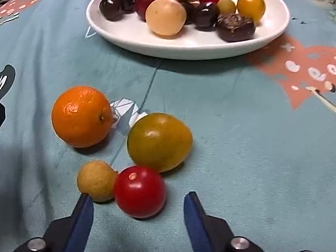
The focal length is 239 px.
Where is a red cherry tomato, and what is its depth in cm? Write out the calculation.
Location: (140, 192)
Endpoints: (113, 186), (166, 198)
Size in the image = sqrt((166 - 113)^2 + (198 - 186)^2) = 54 px
Actual size ≈ 3.2 cm
Distance from the camera = focal length * actual size / size in the image = 239 * 3.2 / 54 = 14.2 cm
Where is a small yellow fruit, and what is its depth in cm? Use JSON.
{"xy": [97, 181], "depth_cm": 14.5}
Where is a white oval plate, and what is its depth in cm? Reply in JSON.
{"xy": [181, 47], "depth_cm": 18.9}
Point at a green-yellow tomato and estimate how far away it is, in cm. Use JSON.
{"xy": [158, 141], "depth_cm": 14.3}
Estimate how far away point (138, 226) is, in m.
0.144
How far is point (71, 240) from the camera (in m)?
0.081
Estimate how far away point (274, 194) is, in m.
0.137
